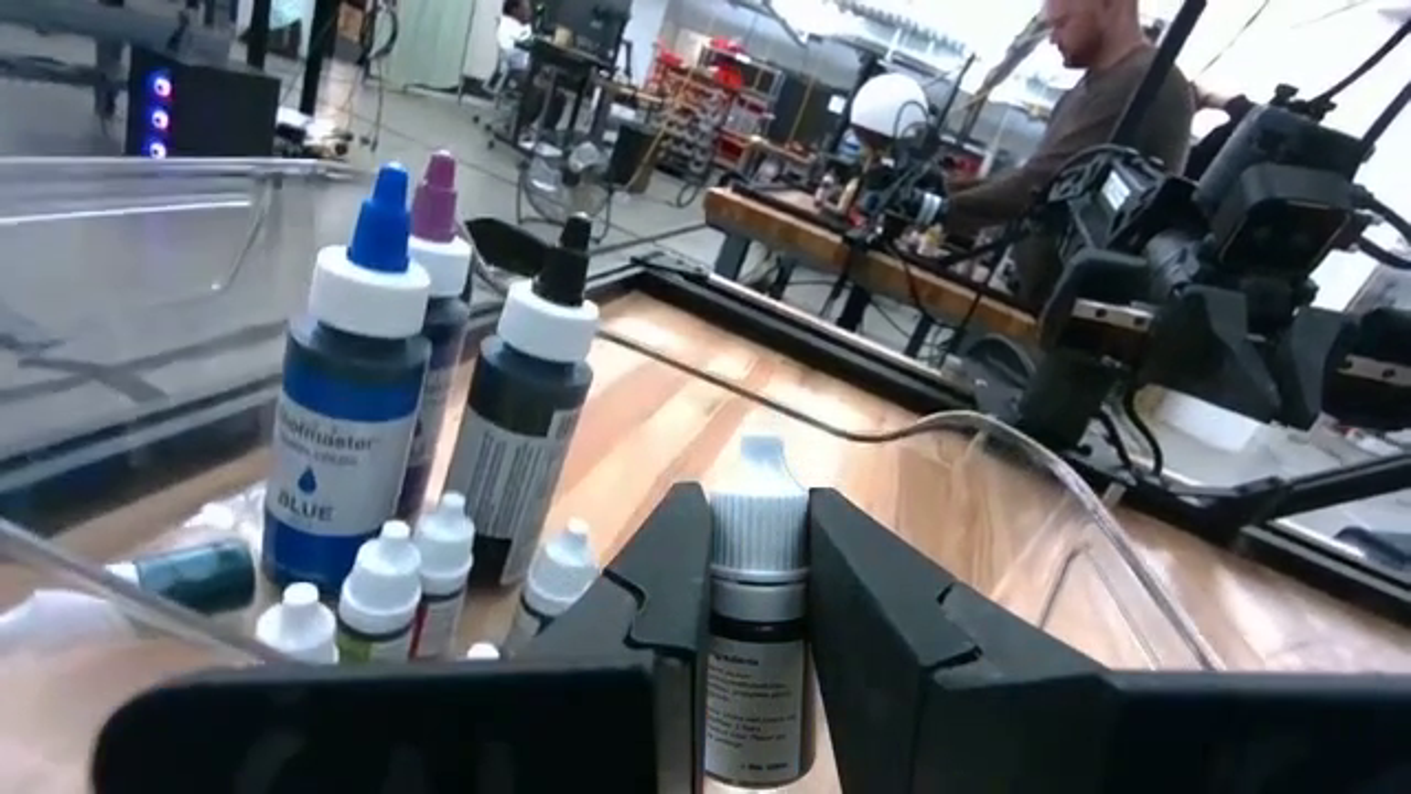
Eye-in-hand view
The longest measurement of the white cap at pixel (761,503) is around 0.8 in.
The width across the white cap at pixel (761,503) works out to 0.5 in.
